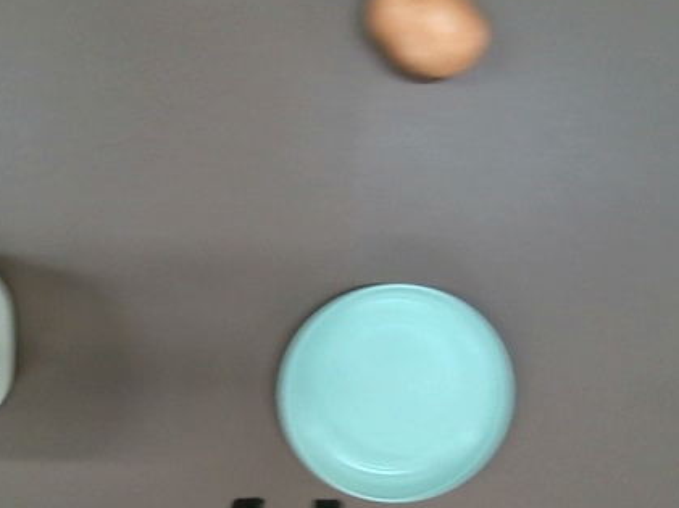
The distance from the camera to point (578,386) is 562mm.
From the lens, point (354,276) is about 550mm away.
The camera sees point (344,123) at a depth of 538mm.
The vector from point (578,386) to point (187,413) has a length of 359mm.
The camera is separated from point (312,7) by 529mm.
The photo places point (542,34) at a depth of 533mm.
